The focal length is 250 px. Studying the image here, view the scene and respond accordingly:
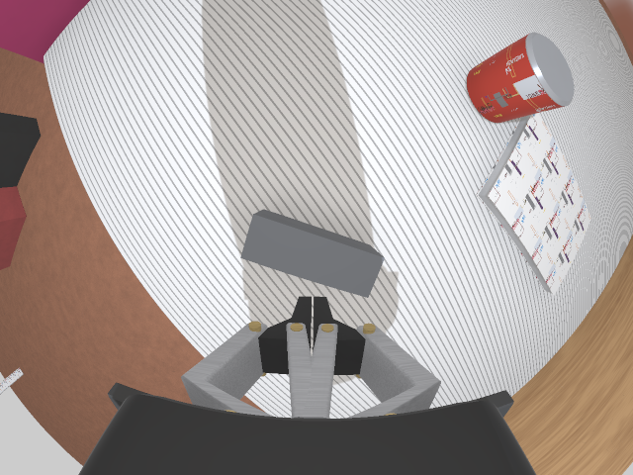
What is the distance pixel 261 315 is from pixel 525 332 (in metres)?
0.40

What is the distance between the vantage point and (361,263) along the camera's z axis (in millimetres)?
200

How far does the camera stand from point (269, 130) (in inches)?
8.84

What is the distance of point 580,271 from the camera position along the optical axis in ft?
0.92

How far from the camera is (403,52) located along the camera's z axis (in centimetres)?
21.3

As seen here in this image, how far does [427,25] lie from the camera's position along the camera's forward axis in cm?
20.5

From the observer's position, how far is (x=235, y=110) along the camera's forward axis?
21.9 centimetres

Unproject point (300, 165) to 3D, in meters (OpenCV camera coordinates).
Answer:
(-0.015, -0.067, 0.233)

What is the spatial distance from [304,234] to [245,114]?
0.13 m

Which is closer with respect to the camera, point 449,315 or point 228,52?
point 228,52

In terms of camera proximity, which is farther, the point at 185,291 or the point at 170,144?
the point at 185,291

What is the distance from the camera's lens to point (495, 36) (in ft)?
0.67

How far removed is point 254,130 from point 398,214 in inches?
6.43

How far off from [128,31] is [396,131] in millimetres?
363

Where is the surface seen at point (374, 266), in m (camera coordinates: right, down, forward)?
(0.047, 0.024, 0.201)

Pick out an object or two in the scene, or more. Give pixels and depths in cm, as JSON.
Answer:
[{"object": "block", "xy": [312, 253], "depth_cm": 19.7}, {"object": "can", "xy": [521, 80], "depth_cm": 13.9}, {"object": "book", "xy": [537, 201], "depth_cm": 22.8}]

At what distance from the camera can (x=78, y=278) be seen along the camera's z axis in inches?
33.76

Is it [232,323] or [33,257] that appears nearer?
[232,323]
